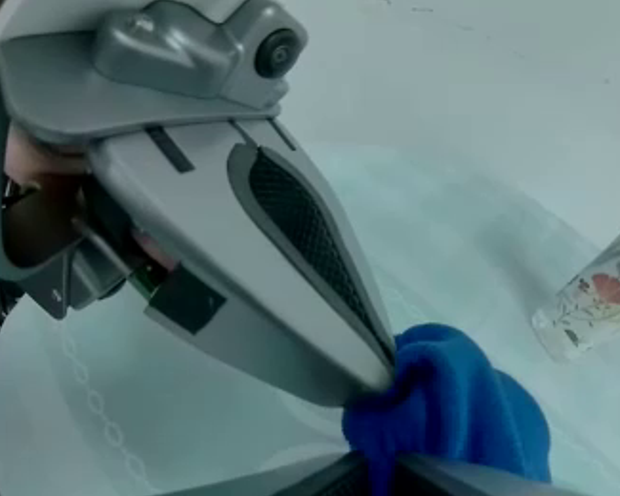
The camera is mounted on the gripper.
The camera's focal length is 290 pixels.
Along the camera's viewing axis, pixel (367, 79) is 569 millimeters out.
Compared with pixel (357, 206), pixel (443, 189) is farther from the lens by 70 millimeters.
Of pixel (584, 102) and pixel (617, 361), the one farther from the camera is pixel (584, 102).
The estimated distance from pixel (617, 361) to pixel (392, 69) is 635 millimeters.
